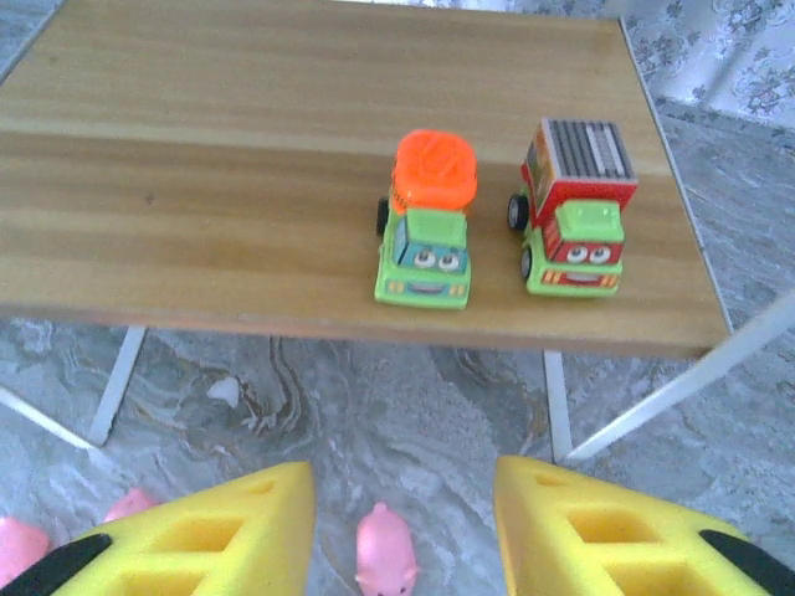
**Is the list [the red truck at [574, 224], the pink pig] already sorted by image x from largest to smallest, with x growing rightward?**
yes

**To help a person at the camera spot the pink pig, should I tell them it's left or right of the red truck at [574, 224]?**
left

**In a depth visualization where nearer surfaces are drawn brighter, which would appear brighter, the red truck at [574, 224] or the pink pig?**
the red truck

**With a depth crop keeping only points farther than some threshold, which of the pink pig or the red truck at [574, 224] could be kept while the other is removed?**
the pink pig

